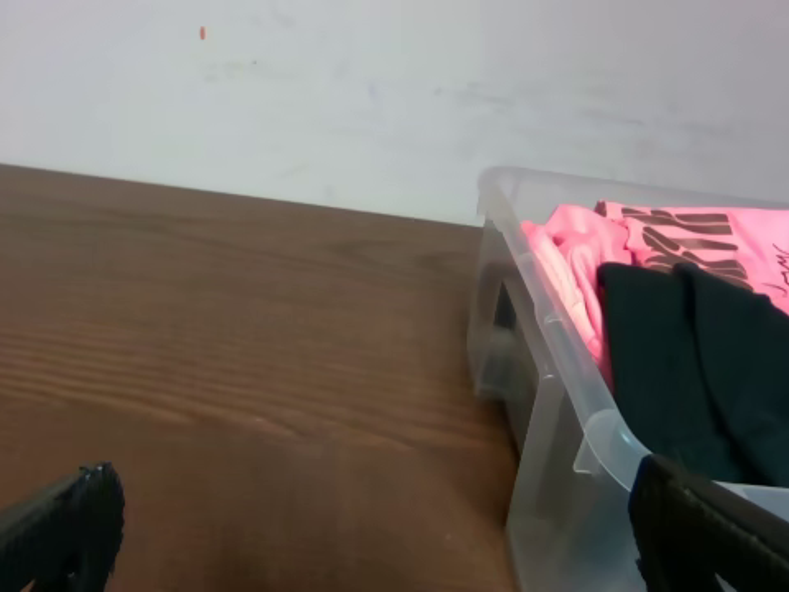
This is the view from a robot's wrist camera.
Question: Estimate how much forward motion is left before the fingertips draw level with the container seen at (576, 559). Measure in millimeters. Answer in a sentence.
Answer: Projected onto the approach axis, the distance from the fingertips to the container seen at (576, 559) comes to 76 millimeters.

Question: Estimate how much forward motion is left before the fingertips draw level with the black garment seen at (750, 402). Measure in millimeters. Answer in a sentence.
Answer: Projected onto the approach axis, the distance from the fingertips to the black garment seen at (750, 402) comes to 102 millimeters.

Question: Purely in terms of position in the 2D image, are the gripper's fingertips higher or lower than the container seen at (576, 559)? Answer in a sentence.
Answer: The gripper's fingertips are higher in the 2D image.

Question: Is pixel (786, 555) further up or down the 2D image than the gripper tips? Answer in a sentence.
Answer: Pixel (786, 555) is further down in the 2D image.

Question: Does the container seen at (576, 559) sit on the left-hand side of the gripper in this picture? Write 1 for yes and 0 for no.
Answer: 0

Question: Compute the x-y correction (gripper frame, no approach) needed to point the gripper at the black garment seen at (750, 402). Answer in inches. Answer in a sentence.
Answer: In the gripper frame, pointing the fingers straight at the black garment seen at (750, 402) calls for a shift of 6.1 inches to the right and 2.3 inches down.

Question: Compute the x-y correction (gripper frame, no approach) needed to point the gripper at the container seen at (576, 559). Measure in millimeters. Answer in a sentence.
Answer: To line the gripper up with the container seen at (576, 559) in its own frame, it should move 87 millimeters to the right and 118 millimeters down.

